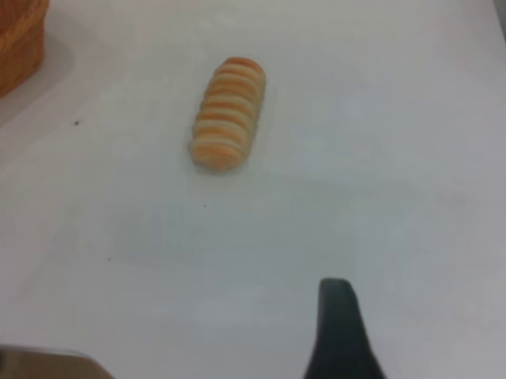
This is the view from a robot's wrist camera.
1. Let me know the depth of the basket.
approximately 47.8 centimeters
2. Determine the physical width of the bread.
approximately 6.4 centimeters
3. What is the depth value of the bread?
approximately 49.3 centimeters
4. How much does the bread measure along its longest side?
approximately 13.2 centimeters
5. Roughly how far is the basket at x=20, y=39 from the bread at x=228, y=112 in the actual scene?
approximately 21.5 centimeters
